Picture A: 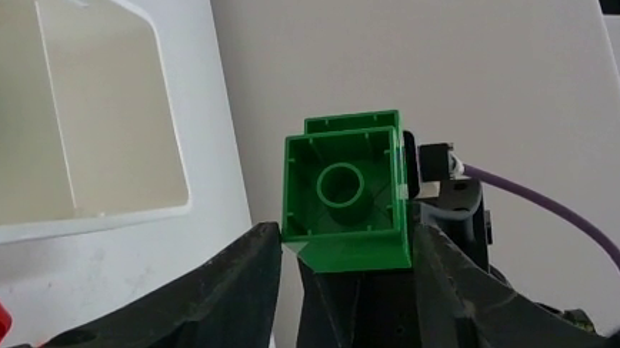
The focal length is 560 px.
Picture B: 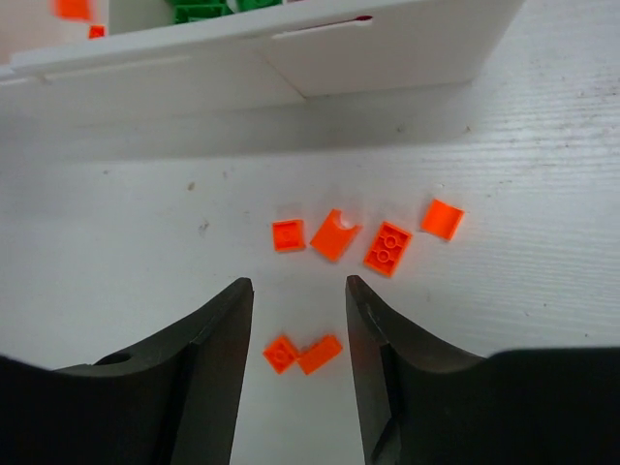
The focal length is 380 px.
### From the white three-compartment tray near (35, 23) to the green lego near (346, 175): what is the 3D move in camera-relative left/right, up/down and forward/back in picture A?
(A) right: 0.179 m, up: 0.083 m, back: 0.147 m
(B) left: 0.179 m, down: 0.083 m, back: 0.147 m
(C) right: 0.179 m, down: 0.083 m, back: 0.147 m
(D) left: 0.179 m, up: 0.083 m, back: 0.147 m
(C) right: 0.179 m, down: 0.083 m, back: 0.147 m

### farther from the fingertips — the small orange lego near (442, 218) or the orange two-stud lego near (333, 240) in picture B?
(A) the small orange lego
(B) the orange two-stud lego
(A) the small orange lego

